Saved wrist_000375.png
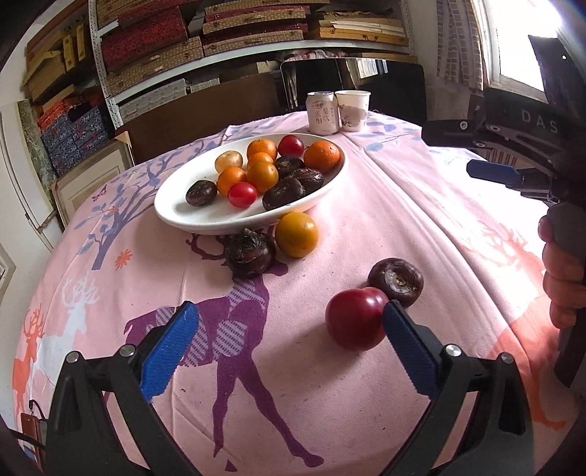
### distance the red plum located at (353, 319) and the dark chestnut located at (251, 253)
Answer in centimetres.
About 10 cm

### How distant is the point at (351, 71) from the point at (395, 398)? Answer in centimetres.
About 133 cm

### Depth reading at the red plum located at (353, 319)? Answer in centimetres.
About 11 cm

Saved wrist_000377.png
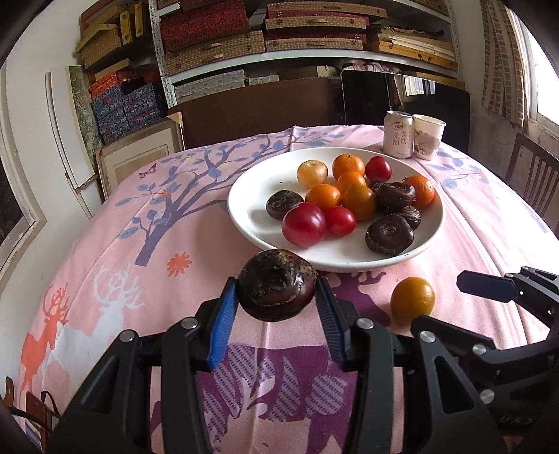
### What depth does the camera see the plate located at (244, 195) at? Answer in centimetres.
About 26 cm

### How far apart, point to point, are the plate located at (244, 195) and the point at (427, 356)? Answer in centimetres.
About 24 cm

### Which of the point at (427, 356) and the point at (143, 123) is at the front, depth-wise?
The point at (427, 356)

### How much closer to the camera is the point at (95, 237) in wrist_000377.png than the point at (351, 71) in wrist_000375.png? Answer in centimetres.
65 cm

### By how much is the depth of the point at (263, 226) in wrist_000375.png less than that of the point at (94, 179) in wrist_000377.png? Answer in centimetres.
80 cm

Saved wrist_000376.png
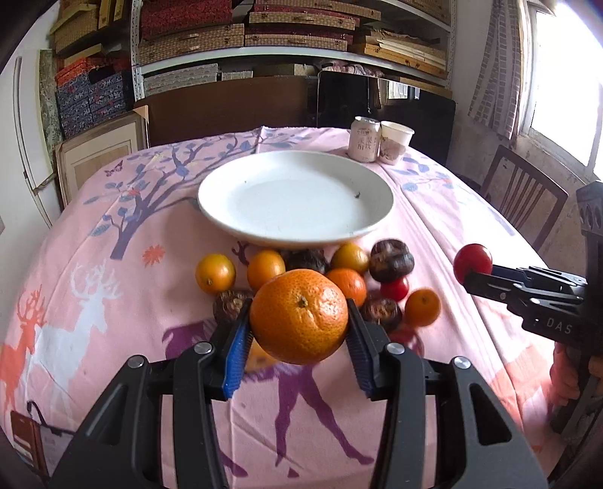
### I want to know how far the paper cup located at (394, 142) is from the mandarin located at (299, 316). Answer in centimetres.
About 45 cm

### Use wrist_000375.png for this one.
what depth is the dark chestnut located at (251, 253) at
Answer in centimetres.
About 18 cm

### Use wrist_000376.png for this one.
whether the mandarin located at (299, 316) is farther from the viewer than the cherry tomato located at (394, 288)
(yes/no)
No

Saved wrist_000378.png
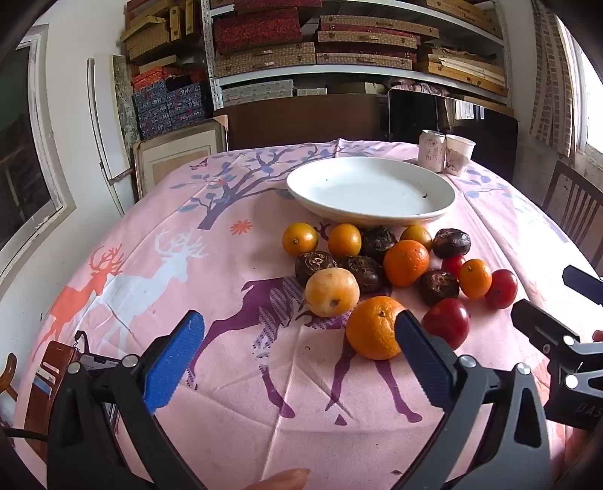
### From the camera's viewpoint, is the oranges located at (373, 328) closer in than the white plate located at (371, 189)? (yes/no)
Yes

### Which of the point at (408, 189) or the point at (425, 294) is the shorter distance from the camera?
The point at (425, 294)

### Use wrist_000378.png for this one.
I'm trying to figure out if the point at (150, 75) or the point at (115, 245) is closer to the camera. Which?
The point at (115, 245)

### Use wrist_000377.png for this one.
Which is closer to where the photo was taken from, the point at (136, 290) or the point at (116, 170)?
The point at (136, 290)

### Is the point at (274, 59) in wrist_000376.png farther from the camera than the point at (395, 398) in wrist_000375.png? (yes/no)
Yes

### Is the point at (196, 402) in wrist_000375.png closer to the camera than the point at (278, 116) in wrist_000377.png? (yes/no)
Yes

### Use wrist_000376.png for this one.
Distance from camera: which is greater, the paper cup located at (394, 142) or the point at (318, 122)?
The point at (318, 122)

